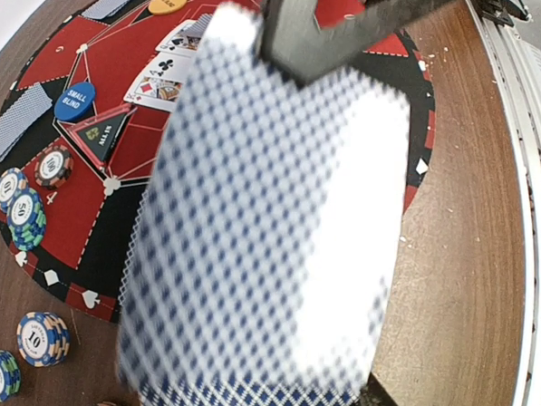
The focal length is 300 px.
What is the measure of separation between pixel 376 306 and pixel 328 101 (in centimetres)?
5.1

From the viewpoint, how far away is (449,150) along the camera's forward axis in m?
0.231

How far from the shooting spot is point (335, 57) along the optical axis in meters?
0.070

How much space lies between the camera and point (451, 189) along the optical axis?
21.8 centimetres

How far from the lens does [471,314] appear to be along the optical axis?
0.595ft

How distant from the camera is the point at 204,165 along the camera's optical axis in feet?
0.199

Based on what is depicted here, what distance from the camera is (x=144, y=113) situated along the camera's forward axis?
242 mm

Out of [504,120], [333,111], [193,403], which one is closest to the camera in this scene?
[193,403]

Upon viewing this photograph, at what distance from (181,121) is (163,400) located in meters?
0.058

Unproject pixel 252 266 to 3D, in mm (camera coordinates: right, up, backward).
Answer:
(-4, -13, -59)

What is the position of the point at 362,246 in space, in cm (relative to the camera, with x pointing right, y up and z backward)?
(2.1, -1.0, -6.8)

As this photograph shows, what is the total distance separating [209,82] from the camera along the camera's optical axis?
6.5 centimetres

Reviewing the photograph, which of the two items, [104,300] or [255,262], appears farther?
[104,300]

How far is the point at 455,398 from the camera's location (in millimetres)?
158

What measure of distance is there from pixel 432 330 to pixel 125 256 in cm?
22.2

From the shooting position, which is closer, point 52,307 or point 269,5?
point 269,5

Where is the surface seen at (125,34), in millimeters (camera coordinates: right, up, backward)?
(-166, 194, -288)

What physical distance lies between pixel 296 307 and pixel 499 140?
0.966 feet

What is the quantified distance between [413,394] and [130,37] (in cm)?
42.4

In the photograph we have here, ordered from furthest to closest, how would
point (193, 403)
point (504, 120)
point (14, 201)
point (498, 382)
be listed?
point (504, 120) > point (14, 201) > point (498, 382) > point (193, 403)

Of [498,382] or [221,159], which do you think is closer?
[221,159]

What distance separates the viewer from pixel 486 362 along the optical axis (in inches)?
6.55

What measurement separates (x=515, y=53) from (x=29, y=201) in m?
0.584
